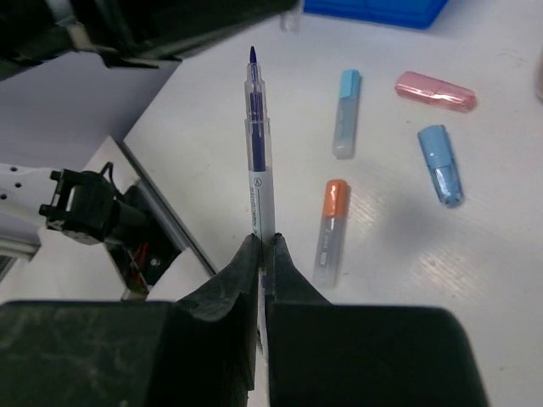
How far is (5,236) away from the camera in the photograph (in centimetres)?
67.9

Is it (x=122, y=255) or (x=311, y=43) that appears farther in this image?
(x=122, y=255)

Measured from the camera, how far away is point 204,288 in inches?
3.46

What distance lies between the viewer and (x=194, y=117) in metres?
0.583

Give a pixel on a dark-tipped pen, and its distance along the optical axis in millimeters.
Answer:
(257, 161), 136 millimeters

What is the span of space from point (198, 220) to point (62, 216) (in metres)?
0.169

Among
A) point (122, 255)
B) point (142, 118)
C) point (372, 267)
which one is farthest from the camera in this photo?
point (142, 118)

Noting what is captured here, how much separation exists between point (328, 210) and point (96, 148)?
1.921ft

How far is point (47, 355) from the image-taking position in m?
0.031

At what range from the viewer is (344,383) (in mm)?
29

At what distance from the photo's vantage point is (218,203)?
0.476 metres

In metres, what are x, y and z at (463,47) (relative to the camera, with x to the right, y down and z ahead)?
(0.202, -0.169, 0.360)

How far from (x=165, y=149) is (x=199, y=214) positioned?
0.584 feet

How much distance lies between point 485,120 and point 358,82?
0.154 meters

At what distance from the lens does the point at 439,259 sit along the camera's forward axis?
29.9 cm

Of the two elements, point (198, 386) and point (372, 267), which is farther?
point (372, 267)

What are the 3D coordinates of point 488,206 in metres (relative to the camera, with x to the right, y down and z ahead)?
(0.186, 0.005, 0.293)

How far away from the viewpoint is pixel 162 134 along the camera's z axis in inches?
24.43
